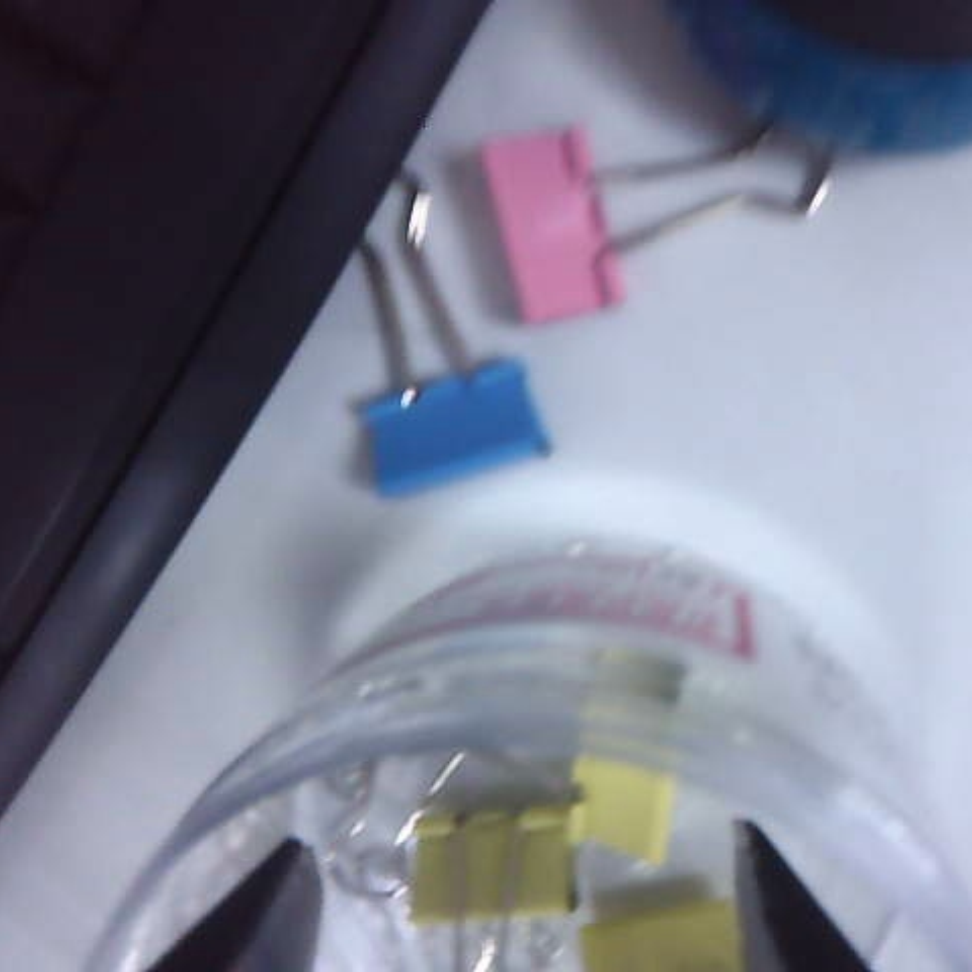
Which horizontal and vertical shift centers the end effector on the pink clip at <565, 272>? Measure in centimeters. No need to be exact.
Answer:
Move the gripper 0 cm to the right and 4 cm up.
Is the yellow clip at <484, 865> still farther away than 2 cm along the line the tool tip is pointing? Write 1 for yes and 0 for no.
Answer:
1
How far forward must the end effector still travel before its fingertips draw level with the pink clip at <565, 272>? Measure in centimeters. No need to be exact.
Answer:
6 cm forward.
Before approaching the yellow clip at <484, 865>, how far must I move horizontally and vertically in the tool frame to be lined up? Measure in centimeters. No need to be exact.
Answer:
The alignment correction needed for the yellow clip at <484, 865> in gripper coordinates is 1 cm to the left and 4 cm down.
